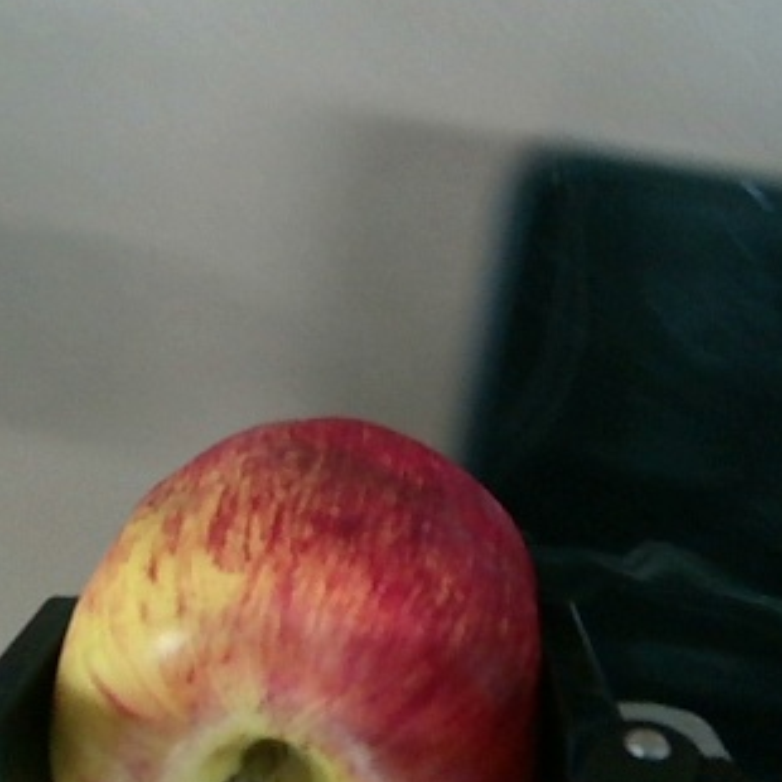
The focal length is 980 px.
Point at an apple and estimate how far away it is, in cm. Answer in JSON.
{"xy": [296, 694], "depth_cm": 11.3}
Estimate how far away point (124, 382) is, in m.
0.34
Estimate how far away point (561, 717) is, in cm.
12.3
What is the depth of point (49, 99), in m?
0.32
